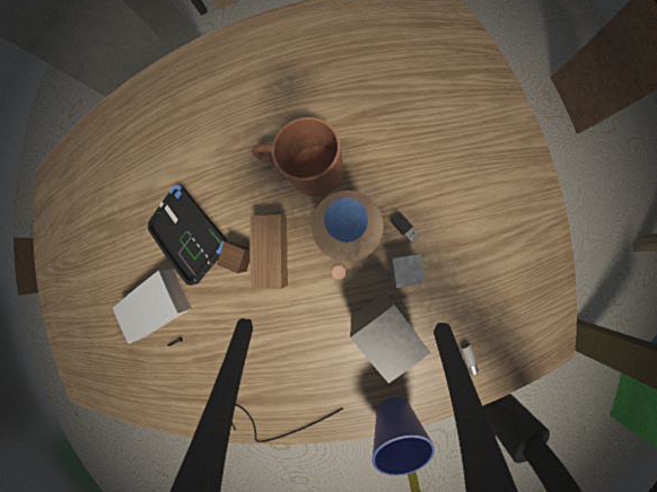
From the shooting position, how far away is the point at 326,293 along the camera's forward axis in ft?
1.060

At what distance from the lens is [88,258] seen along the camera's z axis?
369 mm

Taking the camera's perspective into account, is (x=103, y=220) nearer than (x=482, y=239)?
No

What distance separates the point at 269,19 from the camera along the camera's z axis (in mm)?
338

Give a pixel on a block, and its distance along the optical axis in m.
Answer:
(386,337), 0.239 m

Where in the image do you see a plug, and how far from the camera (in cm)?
(403,226), 30.5 cm

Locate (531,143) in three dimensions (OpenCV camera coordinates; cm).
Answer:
(32.6, -16.1, 29.5)

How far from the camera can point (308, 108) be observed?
1.076ft

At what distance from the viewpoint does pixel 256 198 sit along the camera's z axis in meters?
0.333

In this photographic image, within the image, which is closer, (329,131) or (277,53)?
(329,131)

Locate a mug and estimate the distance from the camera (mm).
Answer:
(306, 156), 323 mm

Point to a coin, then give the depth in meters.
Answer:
(339, 272), 0.320 meters

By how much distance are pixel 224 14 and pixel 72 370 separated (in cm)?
231.2

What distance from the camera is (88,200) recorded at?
371 millimetres

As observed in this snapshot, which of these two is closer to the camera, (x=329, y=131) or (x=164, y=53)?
(x=329, y=131)

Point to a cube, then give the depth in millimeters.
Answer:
(406, 270), 281 millimeters

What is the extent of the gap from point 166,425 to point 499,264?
657mm

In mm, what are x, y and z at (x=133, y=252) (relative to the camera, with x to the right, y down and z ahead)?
(-338, 12, 354)

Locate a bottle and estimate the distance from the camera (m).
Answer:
[347, 226], 0.172 m

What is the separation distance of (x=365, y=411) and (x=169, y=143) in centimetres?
52.5

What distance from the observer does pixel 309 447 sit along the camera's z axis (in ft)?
3.853

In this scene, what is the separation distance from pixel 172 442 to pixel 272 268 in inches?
82.21

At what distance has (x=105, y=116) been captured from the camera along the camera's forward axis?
0.373 metres
